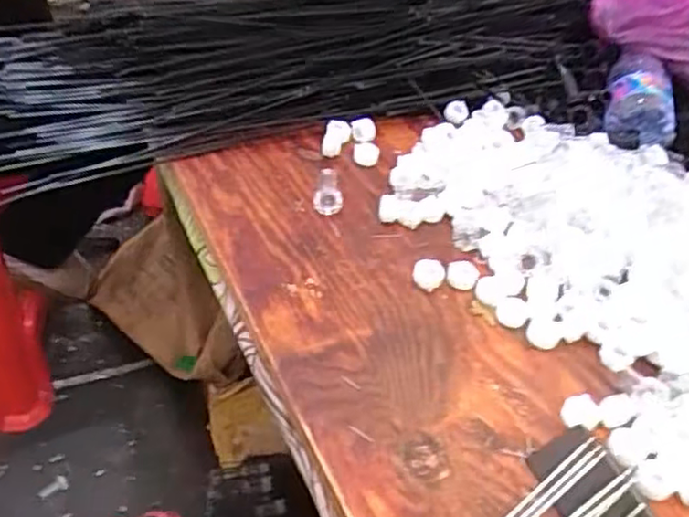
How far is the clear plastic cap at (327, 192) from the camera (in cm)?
53.7
